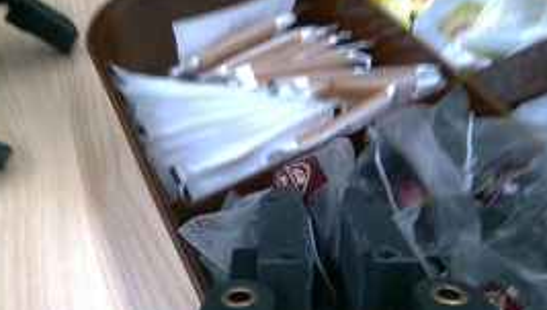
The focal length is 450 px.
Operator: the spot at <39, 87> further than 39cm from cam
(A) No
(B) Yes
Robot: (A)
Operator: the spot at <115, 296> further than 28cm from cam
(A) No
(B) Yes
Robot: (A)
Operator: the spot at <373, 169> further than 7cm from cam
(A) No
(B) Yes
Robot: (B)
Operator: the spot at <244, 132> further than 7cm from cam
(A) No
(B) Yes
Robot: (B)
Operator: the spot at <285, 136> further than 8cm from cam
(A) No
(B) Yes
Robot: (B)
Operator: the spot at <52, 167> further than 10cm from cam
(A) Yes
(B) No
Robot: (A)
